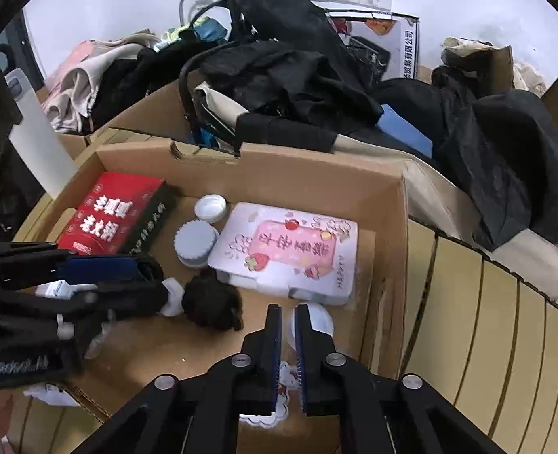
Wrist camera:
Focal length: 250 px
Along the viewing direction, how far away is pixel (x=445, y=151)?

That's 0.210 metres.

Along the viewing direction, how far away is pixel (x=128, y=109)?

That's 0.407 metres.

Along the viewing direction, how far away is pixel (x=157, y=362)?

That's 0.151 metres.

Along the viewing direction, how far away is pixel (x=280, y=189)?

That's 0.192 metres.

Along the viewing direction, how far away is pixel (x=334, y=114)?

That's 0.322 metres.

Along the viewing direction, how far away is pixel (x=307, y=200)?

That's 0.192 metres.

